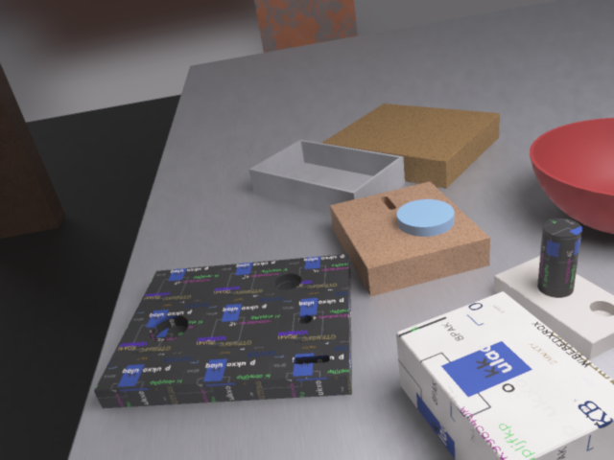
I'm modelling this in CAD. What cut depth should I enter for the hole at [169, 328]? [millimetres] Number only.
10

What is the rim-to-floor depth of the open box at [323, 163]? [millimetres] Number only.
29

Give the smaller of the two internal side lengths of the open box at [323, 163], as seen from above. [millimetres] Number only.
85

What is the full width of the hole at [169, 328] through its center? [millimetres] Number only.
30

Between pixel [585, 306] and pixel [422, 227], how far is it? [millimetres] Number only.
131

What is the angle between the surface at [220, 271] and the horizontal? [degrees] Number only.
0

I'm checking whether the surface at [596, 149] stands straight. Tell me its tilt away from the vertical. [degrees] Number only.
31

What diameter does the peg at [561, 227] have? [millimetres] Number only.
24

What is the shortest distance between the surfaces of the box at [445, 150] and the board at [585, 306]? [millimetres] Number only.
161

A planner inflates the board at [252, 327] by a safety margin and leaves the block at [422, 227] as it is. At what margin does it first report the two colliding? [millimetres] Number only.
4

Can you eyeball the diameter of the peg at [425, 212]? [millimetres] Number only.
47

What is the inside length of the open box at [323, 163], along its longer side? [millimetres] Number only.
139

